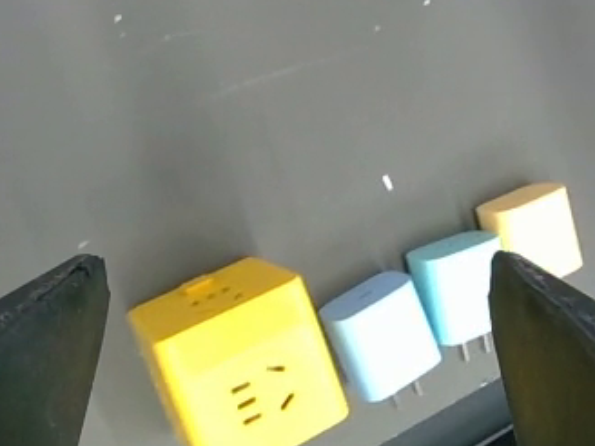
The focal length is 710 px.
Question: From the wrist camera view, is the yellow cube adapter at pixel 234,350 on the gripper's left side?
Answer: yep

Question: Horizontal alignment with the pale blue cube at pixel 380,334 requires moving which way, left or right? Reply in plain English.
Answer: Compared with the jaws, the pale blue cube at pixel 380,334 is off to the right.

Question: Tool tip moves 49 millimeters along its heading. Still short of the pale blue cube at pixel 380,334 afterwards?
Answer: yep

